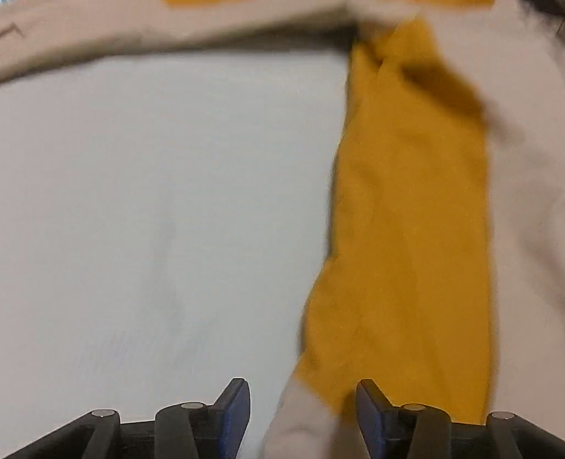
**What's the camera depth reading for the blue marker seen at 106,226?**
There isn't a blue marker in this view.

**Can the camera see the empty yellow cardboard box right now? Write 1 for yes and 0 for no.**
0

**If I'm looking through this camera, how far away is point 79,53?**
Approximately 0.289 metres.

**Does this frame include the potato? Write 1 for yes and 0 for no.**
0

**Which is the more faraway one, point 379,64 or the bed sheet seen at 70,251?**
Point 379,64.

**Work out how far point 140,154 is from the camera's viewpoint.**
Approximately 0.247 metres.

